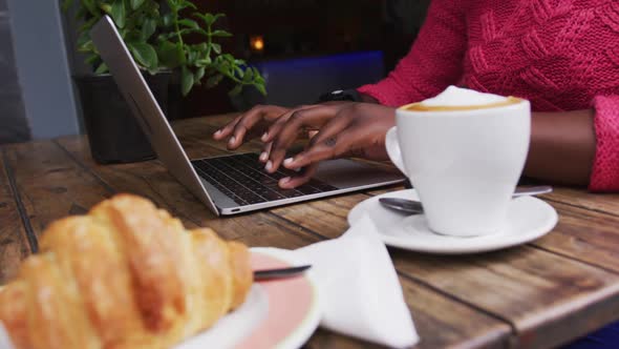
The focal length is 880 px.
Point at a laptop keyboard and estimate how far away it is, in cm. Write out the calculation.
Position in the image: (252, 180)
Opposite edges: (193, 166), (336, 189)
Span in the image = √((336 − 193)² + (189 − 166)²) = 145 px
Real span ≈ 14.6 cm
Depth = focal length × real span / span in the image = 880 × 14.6 / 145 = 88.6 cm
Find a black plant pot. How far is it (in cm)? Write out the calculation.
Position in the image: (116, 119)
Opposite edges: (109, 75), (121, 162)
Span in the image = √((121 − 109)² + (162 − 75)²) = 88 px
Real span ≈ 10.7 cm
Depth = focal length × real span / span in the image = 880 × 10.7 / 88 = 107.0 cm
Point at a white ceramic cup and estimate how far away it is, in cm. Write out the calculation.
Position in the image: (463, 163)
Opposite edges: (387, 150), (520, 172)
Span in the image = √((520 − 387)² + (172 − 150)²) = 135 px
Real span ≈ 10.0 cm
Depth = focal length × real span / span in the image = 880 × 10.0 / 135 = 65.2 cm
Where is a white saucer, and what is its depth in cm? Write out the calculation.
Position in the image: (430, 242)
Opposite edges: (348, 223), (552, 227)
Span in the image = √((552 − 348)² + (227 − 223)²) = 204 px
Real span ≈ 15.3 cm
Depth = focal length × real span / span in the image = 880 × 15.3 / 204 = 66.0 cm
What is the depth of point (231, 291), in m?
0.563
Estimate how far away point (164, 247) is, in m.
0.536
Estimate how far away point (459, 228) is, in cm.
66.2
